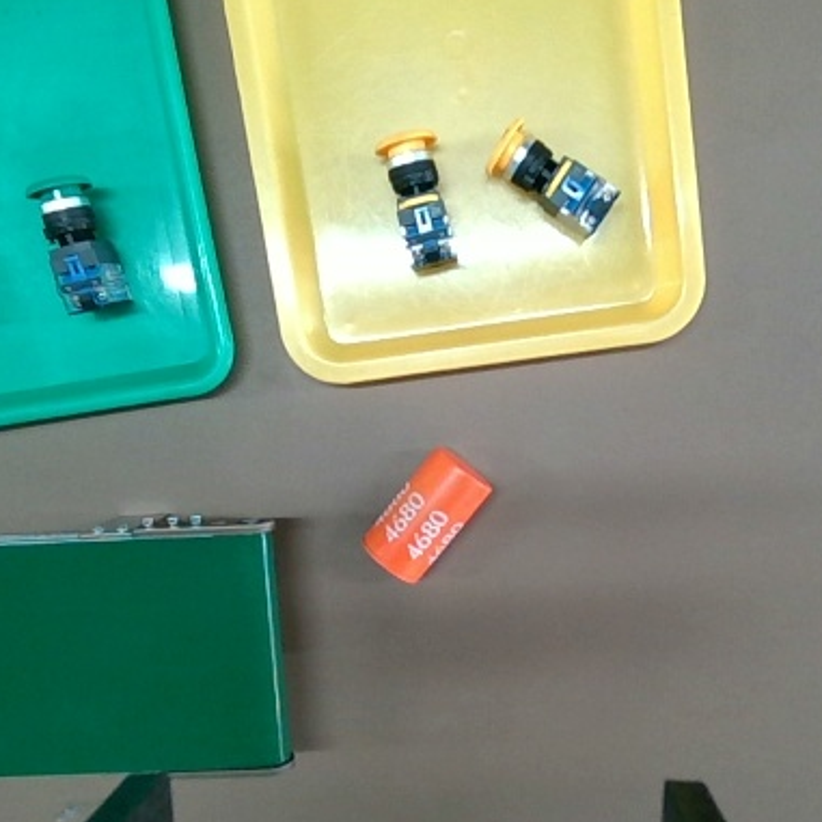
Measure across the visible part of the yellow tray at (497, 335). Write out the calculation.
Real size ~ 26.7 cm
Edges: (256, 183), (694, 140)
Apparent size = sqrt((694 - 256)**2 + (183 - 140)**2) = 440 px
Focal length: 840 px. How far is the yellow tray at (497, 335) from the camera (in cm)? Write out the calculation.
Distance = focal length * real size / apparent size = 840 * 26.7 / 440 = 51.0 cm
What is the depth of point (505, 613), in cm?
57.4
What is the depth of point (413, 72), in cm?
51.5
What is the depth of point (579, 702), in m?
0.585
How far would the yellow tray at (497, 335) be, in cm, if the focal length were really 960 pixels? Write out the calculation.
Distance = focal length * real size / apparent size = 960 * 26.7 / 440 = 58.3 cm
